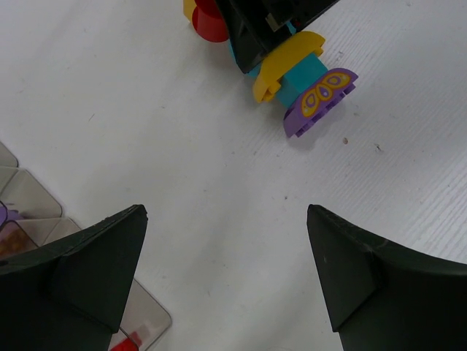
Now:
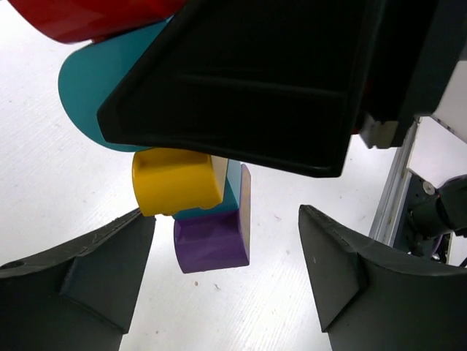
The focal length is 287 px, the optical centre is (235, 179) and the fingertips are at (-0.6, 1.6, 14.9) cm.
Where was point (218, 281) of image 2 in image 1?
[381, 141]
